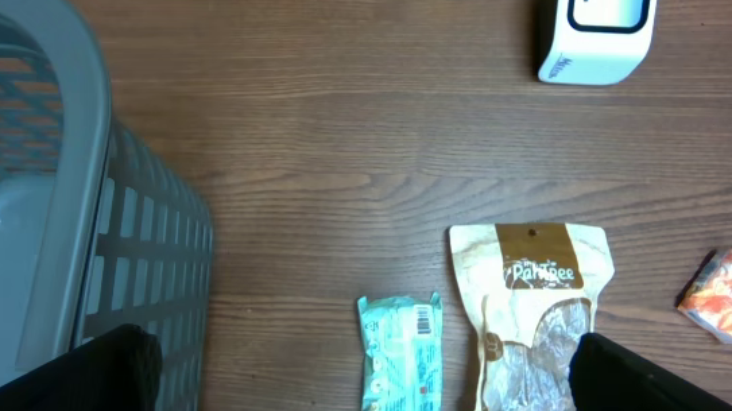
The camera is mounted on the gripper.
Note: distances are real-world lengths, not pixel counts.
* **pixel (167, 123)–pixel (568, 313) distance:** 42.8 centimetres
* **pixel (299, 285) z-depth:** 42.4 centimetres
* **depth of pixel (302, 171):** 44.2 centimetres
* **lens-to-pixel (568, 313) distance:** 38.5 centimetres
* **estimated depth of pixel (299, 276):** 42.5 centimetres
* **pixel (302, 171) ↔ pixel (299, 276) distance:** 10.4 centimetres
* **d(pixel (231, 97), pixel (444, 187)):** 23.9 centimetres
